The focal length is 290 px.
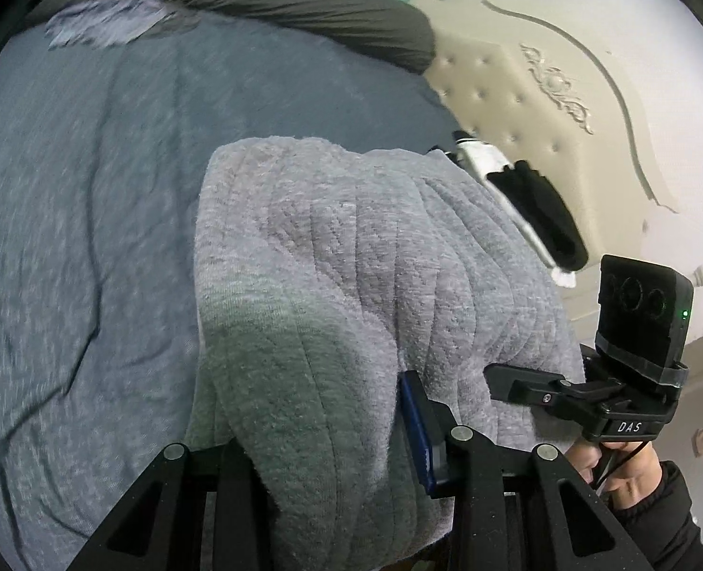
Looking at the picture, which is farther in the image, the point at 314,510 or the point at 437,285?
the point at 437,285

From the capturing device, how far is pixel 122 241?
214 mm

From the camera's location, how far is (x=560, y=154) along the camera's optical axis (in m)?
0.627

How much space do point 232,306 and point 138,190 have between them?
259 millimetres

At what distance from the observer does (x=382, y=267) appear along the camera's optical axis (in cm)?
12.1

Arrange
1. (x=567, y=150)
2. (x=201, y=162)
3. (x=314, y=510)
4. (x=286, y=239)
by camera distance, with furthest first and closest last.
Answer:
1. (x=567, y=150)
2. (x=201, y=162)
3. (x=286, y=239)
4. (x=314, y=510)

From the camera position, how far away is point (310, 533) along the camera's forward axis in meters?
0.057

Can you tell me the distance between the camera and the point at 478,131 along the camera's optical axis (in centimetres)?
81.0

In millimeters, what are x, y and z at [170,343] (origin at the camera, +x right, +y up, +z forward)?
(-157, -48, 213)

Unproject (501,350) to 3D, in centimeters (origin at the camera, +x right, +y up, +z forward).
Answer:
(8.1, -3.5, 14.0)

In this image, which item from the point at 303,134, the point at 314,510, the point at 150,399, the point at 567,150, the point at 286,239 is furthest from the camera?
the point at 567,150

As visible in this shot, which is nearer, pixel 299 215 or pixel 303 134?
pixel 299 215

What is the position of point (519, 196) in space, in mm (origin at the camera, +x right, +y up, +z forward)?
(308, 168, 457)

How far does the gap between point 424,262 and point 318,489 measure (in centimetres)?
9.9

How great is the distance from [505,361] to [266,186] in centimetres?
15.4

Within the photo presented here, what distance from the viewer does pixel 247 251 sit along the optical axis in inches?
4.22

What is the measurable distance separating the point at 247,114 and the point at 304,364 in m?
0.427

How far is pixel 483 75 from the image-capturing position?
72.6 centimetres

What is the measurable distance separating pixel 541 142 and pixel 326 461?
0.957 meters

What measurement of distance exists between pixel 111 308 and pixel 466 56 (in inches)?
46.52

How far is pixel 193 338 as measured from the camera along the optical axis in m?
0.227

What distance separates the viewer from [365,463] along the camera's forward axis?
0.080m

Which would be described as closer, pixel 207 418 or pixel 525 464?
pixel 525 464
